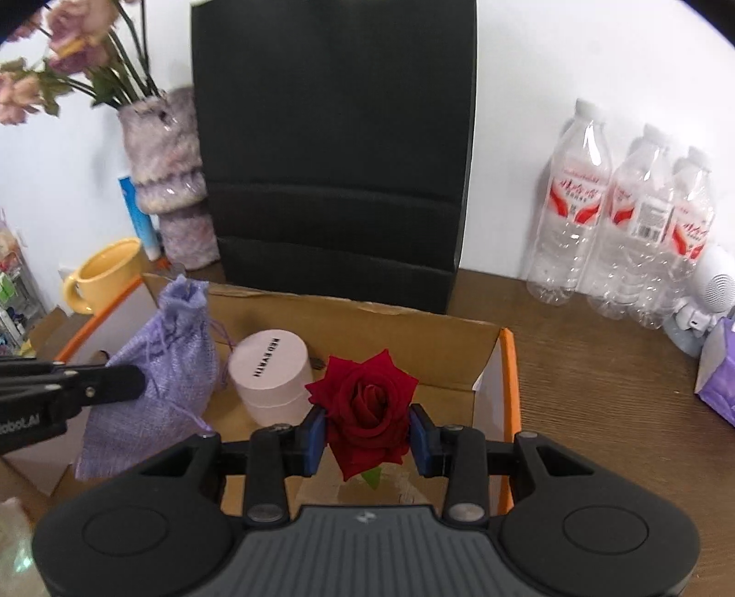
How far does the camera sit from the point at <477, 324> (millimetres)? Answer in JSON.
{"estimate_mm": 217}
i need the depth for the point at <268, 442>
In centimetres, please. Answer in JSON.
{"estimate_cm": 8.6}
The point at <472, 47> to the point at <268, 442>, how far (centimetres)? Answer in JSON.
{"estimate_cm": 23.9}
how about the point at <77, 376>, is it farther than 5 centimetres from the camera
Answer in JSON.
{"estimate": true}
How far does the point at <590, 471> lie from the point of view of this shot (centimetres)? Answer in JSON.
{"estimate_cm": 6.4}
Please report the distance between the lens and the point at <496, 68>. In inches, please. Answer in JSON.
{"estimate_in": 9.5}
